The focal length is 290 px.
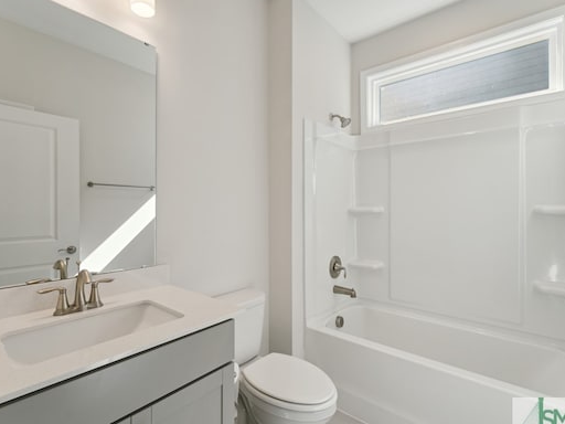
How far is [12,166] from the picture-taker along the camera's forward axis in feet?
3.29

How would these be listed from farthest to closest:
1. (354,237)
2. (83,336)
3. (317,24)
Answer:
(354,237) → (317,24) → (83,336)

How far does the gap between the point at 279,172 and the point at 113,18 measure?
47.7 inches

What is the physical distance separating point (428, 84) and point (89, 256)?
261cm

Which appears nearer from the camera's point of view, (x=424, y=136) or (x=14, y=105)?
(x=14, y=105)

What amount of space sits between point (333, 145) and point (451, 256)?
1.21 m

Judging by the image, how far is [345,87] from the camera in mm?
2597

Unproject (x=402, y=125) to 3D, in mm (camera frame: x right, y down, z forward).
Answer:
(989, -720, 2460)

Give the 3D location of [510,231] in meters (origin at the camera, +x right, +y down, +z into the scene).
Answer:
(1.49, 0.13, 1.97)

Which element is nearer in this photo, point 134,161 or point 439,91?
point 134,161

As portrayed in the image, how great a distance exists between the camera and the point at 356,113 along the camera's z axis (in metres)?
2.66

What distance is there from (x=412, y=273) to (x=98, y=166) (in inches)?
87.7

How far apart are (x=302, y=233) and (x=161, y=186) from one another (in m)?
1.01

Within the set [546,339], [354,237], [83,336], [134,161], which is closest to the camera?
[83,336]

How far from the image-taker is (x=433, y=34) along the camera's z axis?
2.26 m

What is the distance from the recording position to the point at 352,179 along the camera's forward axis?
263 centimetres

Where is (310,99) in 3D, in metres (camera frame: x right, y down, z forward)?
(0.20, -0.82, 2.14)

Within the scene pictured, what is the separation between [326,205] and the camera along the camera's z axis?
230 centimetres

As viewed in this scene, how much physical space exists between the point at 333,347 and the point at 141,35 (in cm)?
206

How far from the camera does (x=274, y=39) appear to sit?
204 centimetres

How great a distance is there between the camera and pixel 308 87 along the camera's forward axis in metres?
2.11

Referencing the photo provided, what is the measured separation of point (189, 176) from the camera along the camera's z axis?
1.57 metres

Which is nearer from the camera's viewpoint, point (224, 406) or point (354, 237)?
point (224, 406)
